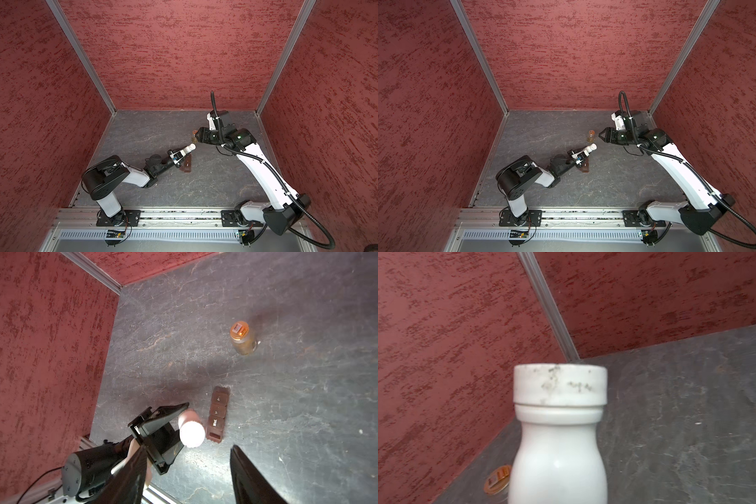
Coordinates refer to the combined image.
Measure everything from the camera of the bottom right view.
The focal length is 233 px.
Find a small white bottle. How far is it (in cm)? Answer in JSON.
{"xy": [557, 475], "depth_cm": 6.7}
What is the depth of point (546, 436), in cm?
6.9
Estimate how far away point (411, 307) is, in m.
0.483
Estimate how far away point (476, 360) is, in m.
0.583
